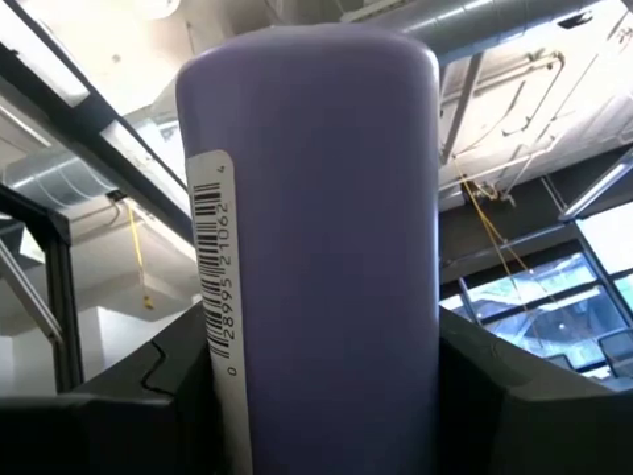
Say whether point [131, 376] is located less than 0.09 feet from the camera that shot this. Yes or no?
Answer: no
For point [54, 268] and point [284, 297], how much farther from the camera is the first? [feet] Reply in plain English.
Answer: 2.1 feet, approximately.
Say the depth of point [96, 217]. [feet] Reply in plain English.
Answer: 9.6 feet, roughly.
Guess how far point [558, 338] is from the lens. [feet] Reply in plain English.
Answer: 13.8 feet or so.
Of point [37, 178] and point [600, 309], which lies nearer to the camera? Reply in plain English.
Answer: It looks like point [37, 178] is nearer.
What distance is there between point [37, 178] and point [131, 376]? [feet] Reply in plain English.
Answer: About 7.0 feet apart.
